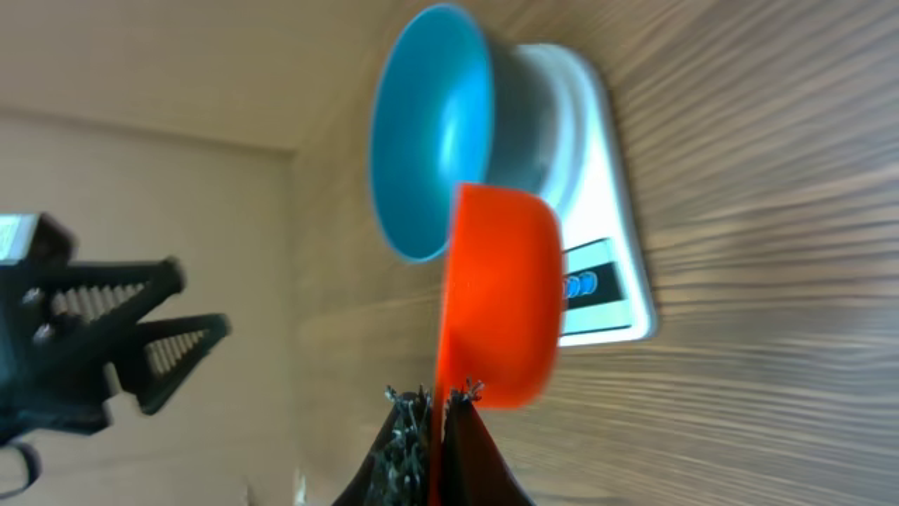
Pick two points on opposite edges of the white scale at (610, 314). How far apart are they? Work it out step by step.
True size ≈ 19.2 cm
Edge pixels: (565, 48), (609, 342)
Size in pixels = √((609 - 565)² + (342 - 48)²) = 297 px
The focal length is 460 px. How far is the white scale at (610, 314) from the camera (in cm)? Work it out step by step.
Depth = focal length × true size / size in pixels = 460 × 19.2 / 297 = 29.7 cm
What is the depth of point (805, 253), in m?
0.206
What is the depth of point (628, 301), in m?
0.264
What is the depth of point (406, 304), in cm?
53.5
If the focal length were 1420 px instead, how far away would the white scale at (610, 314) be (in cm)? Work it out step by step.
Depth = focal length × true size / size in pixels = 1420 × 19.2 / 297 = 91.8 cm
